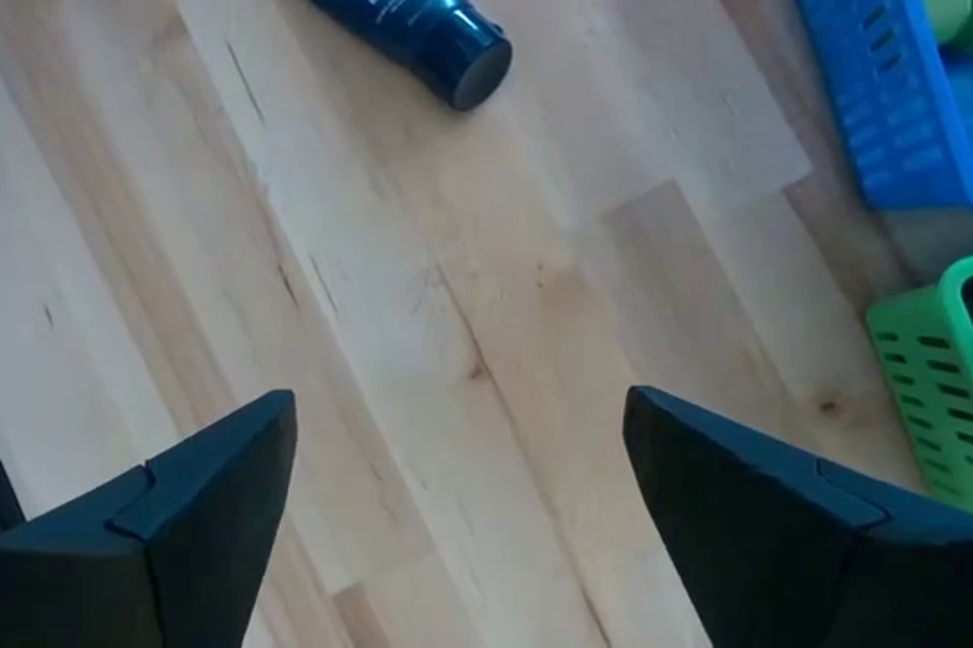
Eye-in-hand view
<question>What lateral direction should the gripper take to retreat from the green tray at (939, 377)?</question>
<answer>left</answer>
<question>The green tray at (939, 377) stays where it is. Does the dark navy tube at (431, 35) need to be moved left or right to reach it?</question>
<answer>right</answer>
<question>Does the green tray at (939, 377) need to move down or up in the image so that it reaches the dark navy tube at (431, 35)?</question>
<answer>up</answer>
